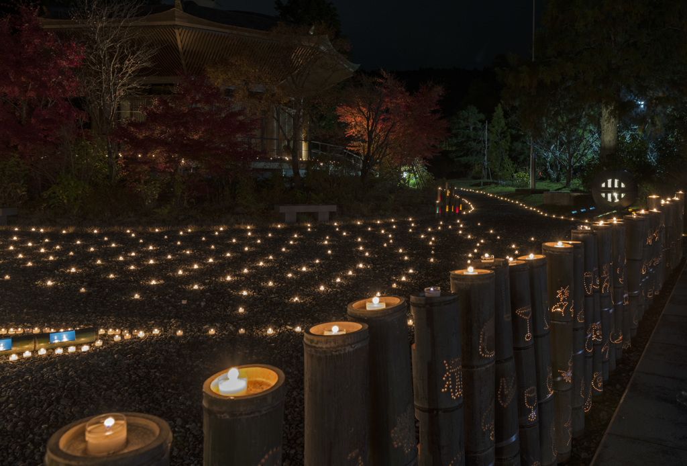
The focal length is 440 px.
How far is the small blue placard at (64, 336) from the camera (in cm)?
360.7
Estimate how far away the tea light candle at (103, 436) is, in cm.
95.8
